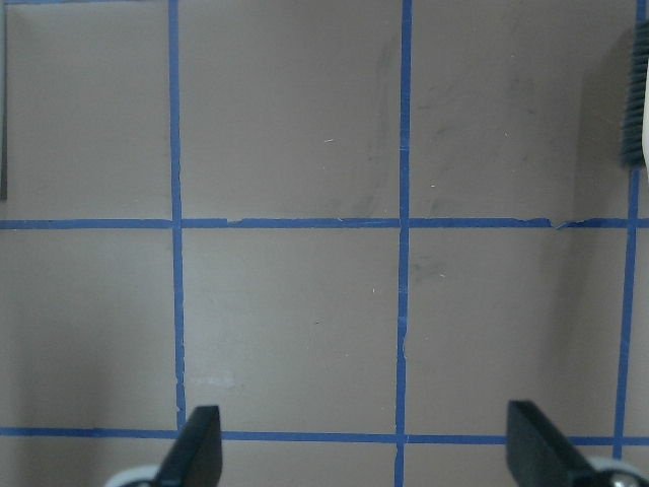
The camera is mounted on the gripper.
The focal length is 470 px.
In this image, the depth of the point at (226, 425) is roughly 528 mm.
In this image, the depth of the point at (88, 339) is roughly 525 mm.
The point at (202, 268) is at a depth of 513 mm.
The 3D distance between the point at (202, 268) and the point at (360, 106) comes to 242 mm.
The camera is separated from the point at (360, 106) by 491 mm.
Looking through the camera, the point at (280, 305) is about 513 mm away.
